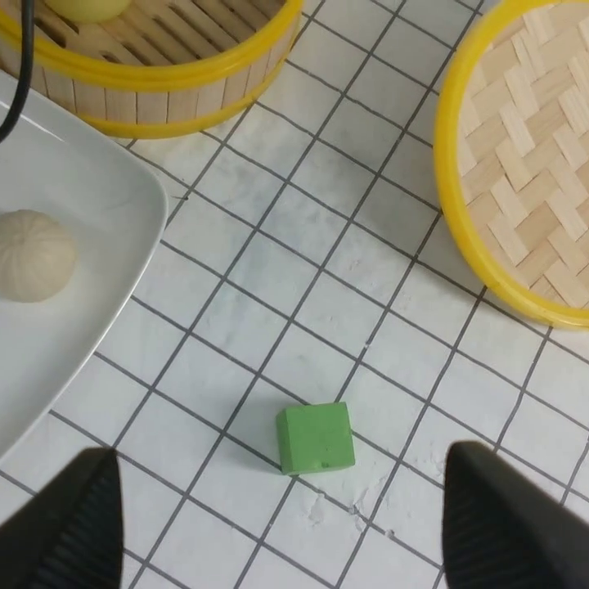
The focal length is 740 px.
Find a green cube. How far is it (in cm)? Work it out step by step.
Location: (316, 448)
Edges: (278, 442), (351, 434)
Size in pixels = √((351 - 278)² + (442 - 434)²) = 73 px
True size ≈ 4.0 cm
Distance = focal length × true size / size in pixels = 740 × 4.0 / 73 = 40.5 cm
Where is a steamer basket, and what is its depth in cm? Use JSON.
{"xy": [159, 70], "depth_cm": 41.8}
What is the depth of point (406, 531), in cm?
41.9
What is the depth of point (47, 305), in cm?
42.7
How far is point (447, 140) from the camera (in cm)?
43.2
